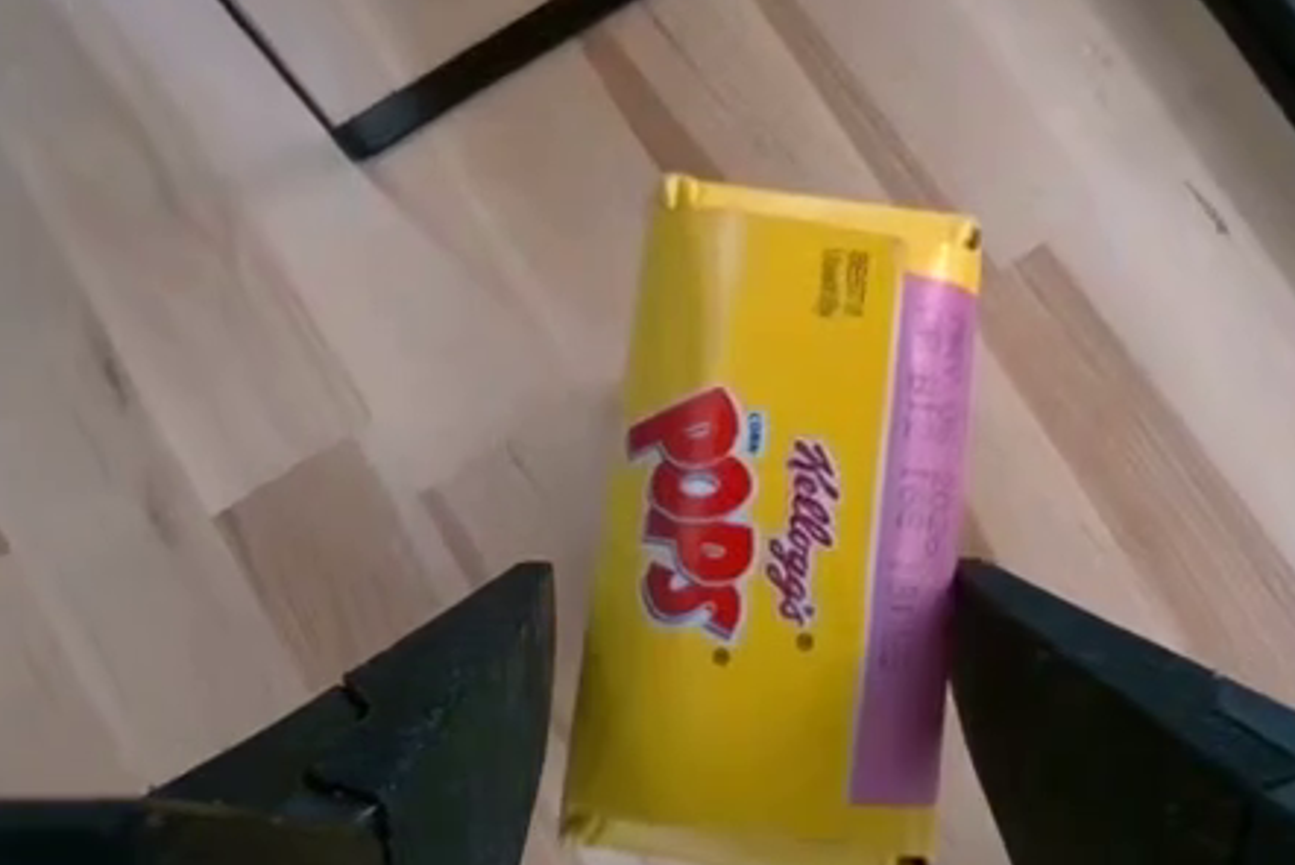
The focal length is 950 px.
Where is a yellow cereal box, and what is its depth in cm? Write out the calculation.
Location: (760, 708)
Endpoints: (607, 510), (952, 559)
Span in pixels = √((952 − 607)² + (559 − 510)²) = 348 px
Actual span ≈ 3.7 cm
Depth = focal length × actual span ÷ span in pixels = 950 × 3.7 ÷ 348 = 10.1 cm
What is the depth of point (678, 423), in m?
0.100
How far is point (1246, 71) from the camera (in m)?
0.238
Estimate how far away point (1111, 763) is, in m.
0.072
